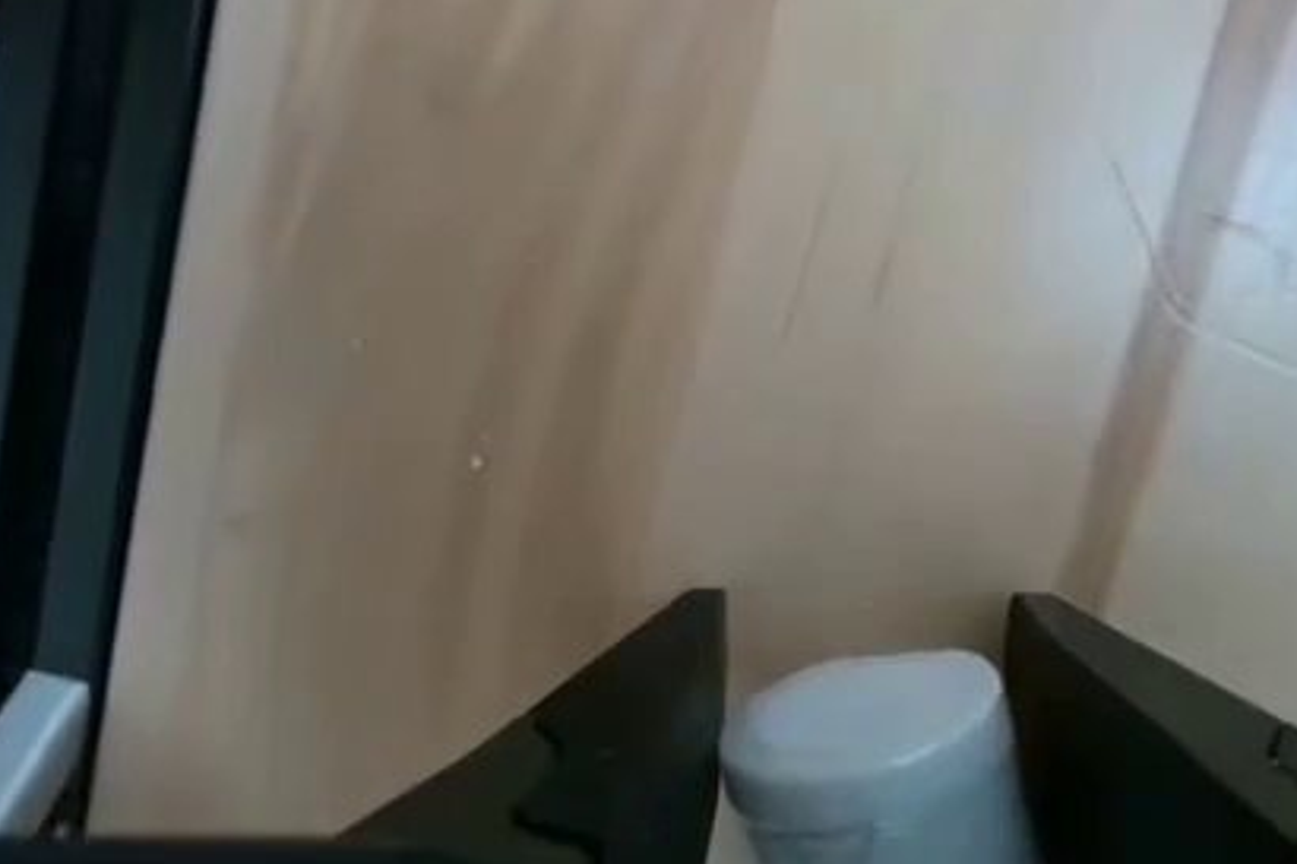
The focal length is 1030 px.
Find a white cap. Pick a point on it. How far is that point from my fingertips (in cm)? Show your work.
Where the fingertips would meet: pixel (872, 633), depth ~ 10.9 cm
White cap: pixel (868, 805), depth ~ 8.3 cm
Ahead = object depth - fingertip depth = 8.3 - 10.9 = -2.6 cm
Right of the fingertips ~ -0.3 cm
Down from the fingertips ~ 1.0 cm
Straight-line distance = sqrt(ahead**2 + right**2 + down**2) = sqrt((-2.6)**2 + (-0.3)**2 + 1.0**2) = 2.8 cm
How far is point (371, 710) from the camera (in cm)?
11.1
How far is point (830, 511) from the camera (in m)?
0.107
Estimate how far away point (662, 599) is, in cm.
10.9
